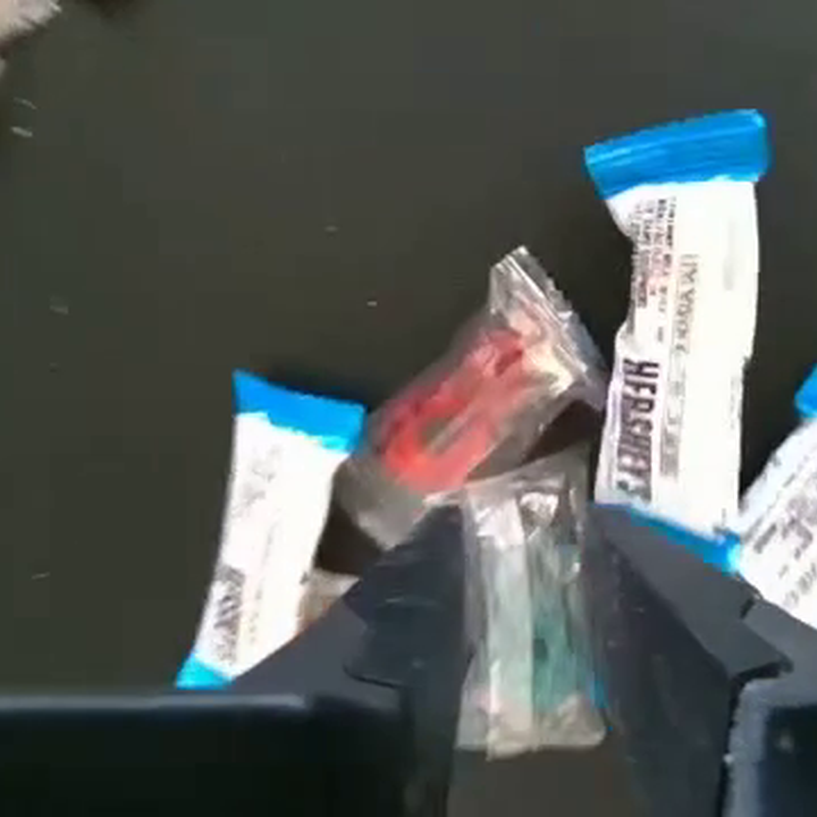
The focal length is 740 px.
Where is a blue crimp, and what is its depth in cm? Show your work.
Position in the image: (709, 148)
Opposite edges: (586, 165), (766, 143)
Span in the image = sqrt((766 - 586)**2 + (165 - 143)**2) = 181 px
Actual span ~ 3.0 cm
Distance = focal length * actual span / span in the image = 740 * 3.0 / 181 = 12.3 cm
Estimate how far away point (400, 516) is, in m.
0.176
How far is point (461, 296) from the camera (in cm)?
17.0
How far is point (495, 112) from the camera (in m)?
0.160
